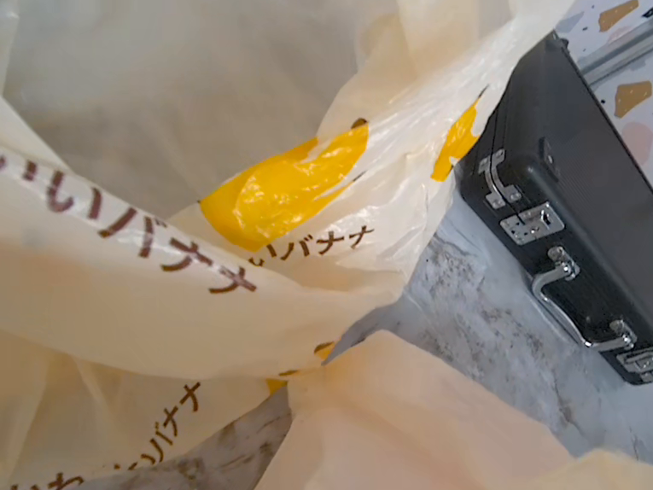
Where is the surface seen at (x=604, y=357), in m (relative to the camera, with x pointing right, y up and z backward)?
(0.271, -0.102, -0.523)

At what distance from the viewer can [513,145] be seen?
39.9 cm

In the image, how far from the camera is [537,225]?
418mm

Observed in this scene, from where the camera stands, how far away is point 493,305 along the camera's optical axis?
419 mm

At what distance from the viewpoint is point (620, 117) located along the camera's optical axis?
0.753 m

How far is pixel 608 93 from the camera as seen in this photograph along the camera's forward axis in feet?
2.521

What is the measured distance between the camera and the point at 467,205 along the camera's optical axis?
43.5cm

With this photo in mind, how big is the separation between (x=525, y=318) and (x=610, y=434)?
15.0 centimetres

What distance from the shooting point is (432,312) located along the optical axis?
36.3 cm

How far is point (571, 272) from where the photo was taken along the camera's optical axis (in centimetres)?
44.0

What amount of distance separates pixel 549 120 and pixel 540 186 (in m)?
0.063

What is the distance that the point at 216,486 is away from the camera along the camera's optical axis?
232mm

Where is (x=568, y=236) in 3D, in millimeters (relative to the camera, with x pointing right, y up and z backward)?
(187, 6, -419)

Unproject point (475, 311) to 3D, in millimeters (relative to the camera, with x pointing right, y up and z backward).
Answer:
(108, -45, -398)
